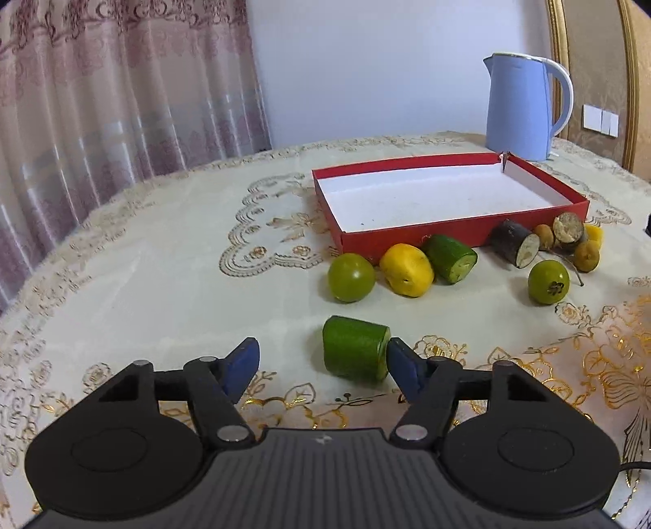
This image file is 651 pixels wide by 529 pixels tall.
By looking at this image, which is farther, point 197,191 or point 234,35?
point 234,35

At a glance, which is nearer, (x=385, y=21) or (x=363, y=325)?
(x=363, y=325)

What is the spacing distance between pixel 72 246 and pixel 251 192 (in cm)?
33.9

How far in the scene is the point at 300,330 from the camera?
0.673 feet

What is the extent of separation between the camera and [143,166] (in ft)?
2.725

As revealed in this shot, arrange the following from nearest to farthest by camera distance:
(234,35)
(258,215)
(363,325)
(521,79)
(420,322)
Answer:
(363,325)
(420,322)
(258,215)
(521,79)
(234,35)

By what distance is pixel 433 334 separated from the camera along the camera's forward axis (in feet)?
0.613

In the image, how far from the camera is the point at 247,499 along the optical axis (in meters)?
0.041

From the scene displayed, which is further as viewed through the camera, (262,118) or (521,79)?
(262,118)

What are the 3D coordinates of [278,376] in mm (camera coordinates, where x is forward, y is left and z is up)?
(172, 27, -63)

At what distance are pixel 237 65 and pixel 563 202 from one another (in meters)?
1.337

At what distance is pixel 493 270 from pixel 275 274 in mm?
191

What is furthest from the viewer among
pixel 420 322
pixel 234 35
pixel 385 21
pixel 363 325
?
pixel 234 35

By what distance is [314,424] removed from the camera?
0.138 meters

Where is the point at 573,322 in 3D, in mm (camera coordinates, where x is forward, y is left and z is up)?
(166, -186, -39)

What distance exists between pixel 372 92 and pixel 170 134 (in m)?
0.807

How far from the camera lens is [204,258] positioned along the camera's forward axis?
0.301 m

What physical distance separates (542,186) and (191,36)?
1.199m

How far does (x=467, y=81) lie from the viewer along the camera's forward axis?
925 mm

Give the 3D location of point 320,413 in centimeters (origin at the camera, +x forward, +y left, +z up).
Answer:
(14.5, 0.2, -7.3)

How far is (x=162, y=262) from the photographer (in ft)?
1.008

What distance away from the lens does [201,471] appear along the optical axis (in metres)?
0.047

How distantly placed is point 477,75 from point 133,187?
4.037 feet
